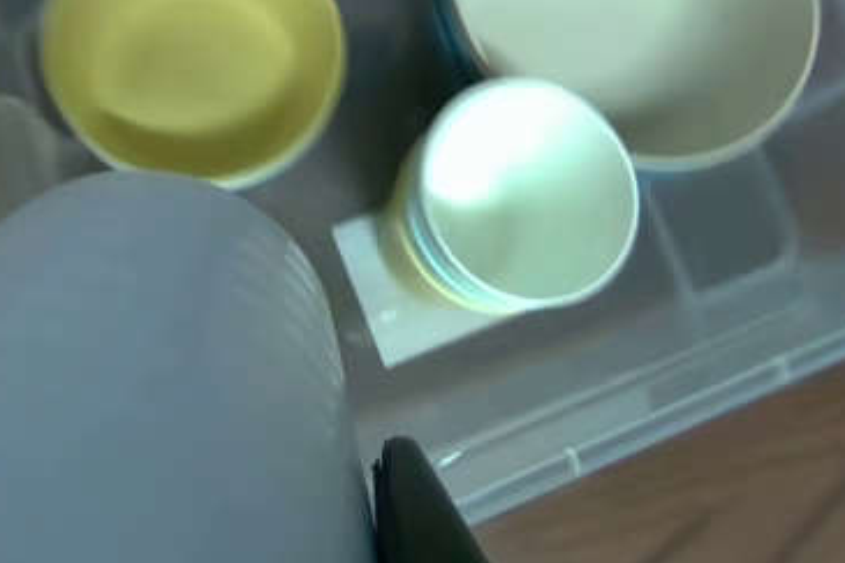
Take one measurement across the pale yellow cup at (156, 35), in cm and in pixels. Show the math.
True size ~ 12.2 cm
Edges: (43, 16), (344, 68)
Apparent size = sqrt((344 - 43)**2 + (68 - 16)**2) = 305 px
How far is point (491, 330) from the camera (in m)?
0.370
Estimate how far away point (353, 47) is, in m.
0.386
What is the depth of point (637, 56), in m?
0.374
